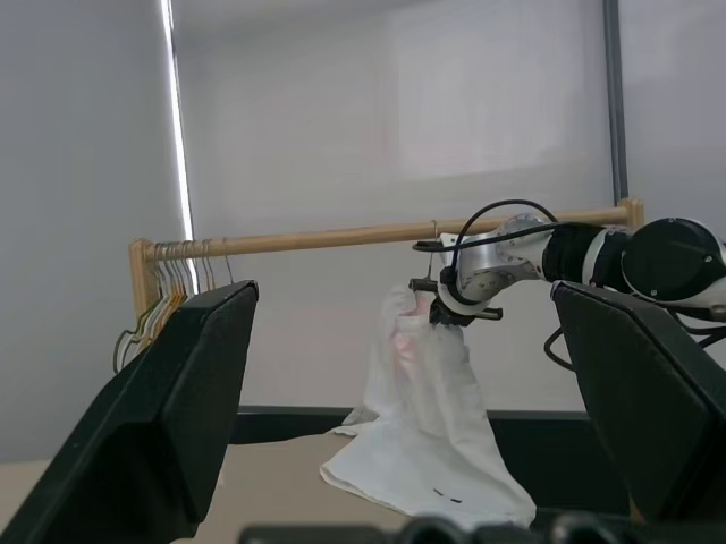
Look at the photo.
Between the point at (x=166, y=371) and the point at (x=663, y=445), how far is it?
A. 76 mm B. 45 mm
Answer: A. 76 mm
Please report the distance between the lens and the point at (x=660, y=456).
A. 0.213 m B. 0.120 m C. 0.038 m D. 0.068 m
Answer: D. 0.068 m
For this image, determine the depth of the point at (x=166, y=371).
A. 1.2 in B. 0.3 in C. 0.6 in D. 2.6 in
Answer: D. 2.6 in
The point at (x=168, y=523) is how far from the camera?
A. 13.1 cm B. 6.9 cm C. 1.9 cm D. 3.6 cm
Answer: B. 6.9 cm
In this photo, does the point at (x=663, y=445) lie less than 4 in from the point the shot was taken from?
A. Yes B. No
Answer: A. Yes
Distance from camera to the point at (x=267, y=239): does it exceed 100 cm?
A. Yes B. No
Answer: B. No
